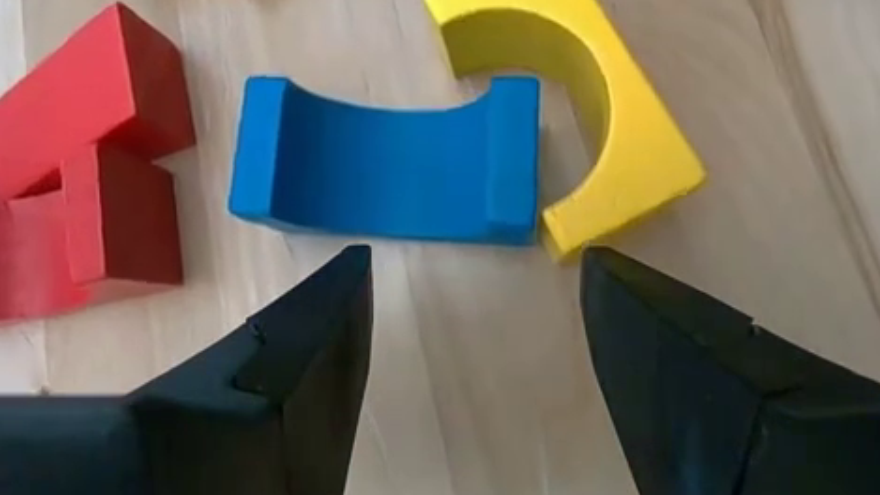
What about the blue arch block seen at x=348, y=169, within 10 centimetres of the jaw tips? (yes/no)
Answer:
yes
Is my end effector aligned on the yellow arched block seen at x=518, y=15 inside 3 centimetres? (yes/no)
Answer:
no
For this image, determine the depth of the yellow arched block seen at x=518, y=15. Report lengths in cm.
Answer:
12.3
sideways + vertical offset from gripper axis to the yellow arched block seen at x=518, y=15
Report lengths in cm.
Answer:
right: 0.9, up: 4.4
